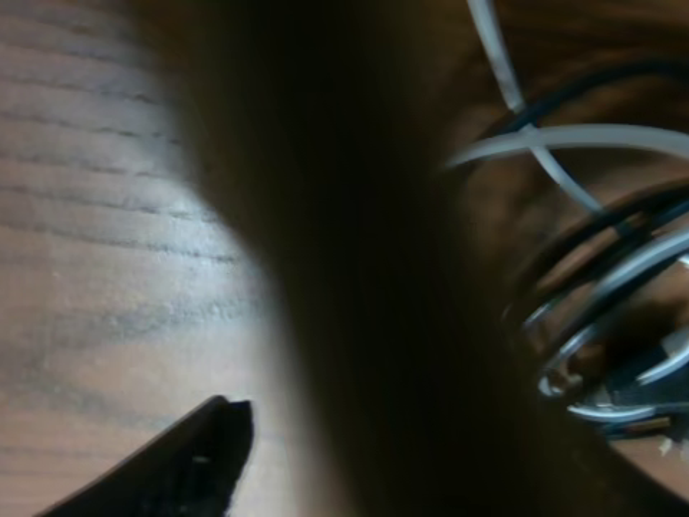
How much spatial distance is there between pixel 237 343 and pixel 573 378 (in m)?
0.107

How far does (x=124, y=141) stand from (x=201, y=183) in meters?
0.016

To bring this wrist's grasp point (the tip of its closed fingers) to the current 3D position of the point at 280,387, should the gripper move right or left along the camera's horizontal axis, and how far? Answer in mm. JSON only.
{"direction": "left", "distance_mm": 26}

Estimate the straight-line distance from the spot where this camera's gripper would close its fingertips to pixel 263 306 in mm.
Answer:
46

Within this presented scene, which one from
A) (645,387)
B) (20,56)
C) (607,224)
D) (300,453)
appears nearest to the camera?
(20,56)

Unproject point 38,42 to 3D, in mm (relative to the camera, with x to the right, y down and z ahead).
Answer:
(-53, -38, 84)

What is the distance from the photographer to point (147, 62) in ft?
0.286

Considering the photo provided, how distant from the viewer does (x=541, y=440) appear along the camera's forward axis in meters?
0.077

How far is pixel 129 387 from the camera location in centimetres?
14.0

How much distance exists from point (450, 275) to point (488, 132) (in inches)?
1.55

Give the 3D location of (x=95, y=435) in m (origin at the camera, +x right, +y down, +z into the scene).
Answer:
(-0.079, 0.057, 0.154)

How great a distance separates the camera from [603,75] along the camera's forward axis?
92 mm

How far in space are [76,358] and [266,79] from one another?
0.094m

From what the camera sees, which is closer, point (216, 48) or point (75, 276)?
point (216, 48)

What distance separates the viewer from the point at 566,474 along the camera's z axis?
6.8cm

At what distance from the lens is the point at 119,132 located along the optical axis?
0.311 ft

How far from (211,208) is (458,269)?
6.3 centimetres

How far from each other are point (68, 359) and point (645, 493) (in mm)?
136

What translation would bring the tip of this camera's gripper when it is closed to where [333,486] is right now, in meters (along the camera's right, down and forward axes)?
(-0.010, 0.056, 0.088)

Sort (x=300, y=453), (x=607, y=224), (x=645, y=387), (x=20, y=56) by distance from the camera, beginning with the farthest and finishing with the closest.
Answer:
(x=300, y=453), (x=645, y=387), (x=607, y=224), (x=20, y=56)

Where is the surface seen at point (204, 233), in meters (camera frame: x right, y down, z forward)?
(-0.032, -0.006, 0.110)

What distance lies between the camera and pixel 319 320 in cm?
12.9

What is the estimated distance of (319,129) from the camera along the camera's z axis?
0.097 meters

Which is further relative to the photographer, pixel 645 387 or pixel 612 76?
pixel 645 387

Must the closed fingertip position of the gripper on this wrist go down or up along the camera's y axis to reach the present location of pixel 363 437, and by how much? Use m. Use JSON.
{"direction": "down", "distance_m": 0.030}

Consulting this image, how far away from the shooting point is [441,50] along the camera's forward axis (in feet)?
0.290

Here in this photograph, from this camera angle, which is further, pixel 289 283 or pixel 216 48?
pixel 289 283
